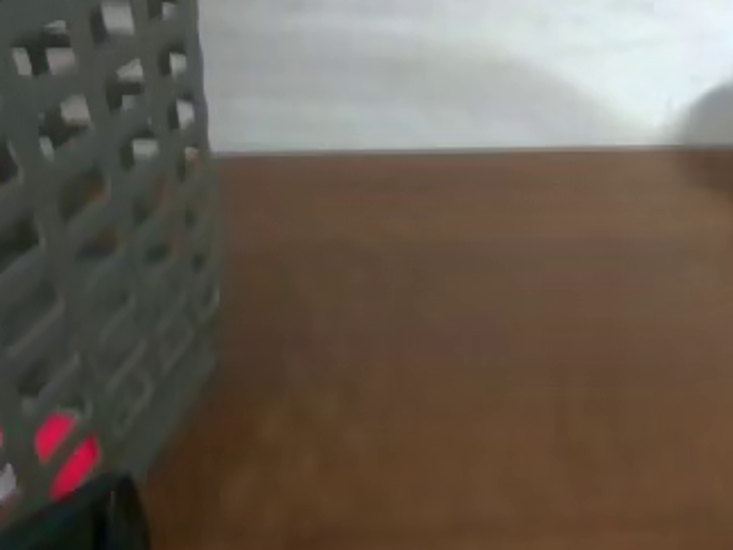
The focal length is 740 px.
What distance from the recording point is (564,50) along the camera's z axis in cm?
56.7

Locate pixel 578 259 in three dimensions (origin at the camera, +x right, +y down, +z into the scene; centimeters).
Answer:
(13.6, -1.0, 45.8)

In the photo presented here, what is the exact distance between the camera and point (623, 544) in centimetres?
27.9

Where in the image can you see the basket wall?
(12, 179)

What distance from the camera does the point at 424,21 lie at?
1.889 ft

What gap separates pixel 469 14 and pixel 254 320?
0.977ft

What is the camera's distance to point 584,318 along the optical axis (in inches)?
15.90

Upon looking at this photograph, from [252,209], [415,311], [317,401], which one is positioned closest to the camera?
[317,401]

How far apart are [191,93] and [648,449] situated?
9.72 inches

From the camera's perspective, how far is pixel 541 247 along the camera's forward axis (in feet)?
1.553

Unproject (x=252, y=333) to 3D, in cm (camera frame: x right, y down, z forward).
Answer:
(-6.1, 3.2, 43.0)

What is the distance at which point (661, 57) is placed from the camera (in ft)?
1.822

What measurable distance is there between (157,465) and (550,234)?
0.277 m

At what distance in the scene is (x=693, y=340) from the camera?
0.376 metres

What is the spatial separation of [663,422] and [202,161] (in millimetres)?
238

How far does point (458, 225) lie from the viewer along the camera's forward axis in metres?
0.512

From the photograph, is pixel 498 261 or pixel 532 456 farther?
pixel 498 261

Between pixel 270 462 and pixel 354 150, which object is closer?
pixel 270 462
